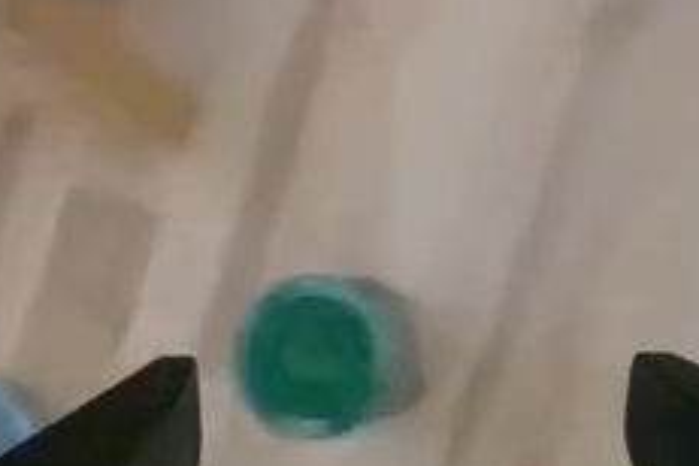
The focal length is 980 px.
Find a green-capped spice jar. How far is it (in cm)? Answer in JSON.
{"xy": [331, 361], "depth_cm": 26.5}
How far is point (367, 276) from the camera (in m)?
0.373
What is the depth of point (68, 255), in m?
0.396
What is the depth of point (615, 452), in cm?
34.9
